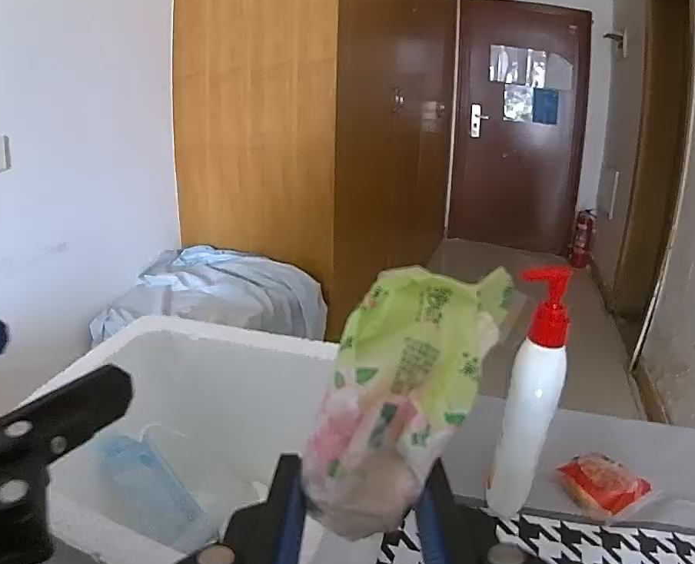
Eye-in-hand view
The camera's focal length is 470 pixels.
How far does the white pump bottle at [532, 409] lie from the point of view of this shot, in cm?

~29.0 centimetres

Depth reading at the small red packet at [605, 478], in cm?

~32.7 centimetres

quick check: the green tissue packet at [405, 393] or the spot at pixel [329, 128] closer to cam?

the green tissue packet at [405, 393]

Can you tell if the spot at pixel [247, 422] is closer to the camera than the spot at pixel [4, 479]? Answer yes or no.

no

The spot at pixel [500, 502] is how far from the small red packet at [605, 478], in cm?

~10.0 centimetres

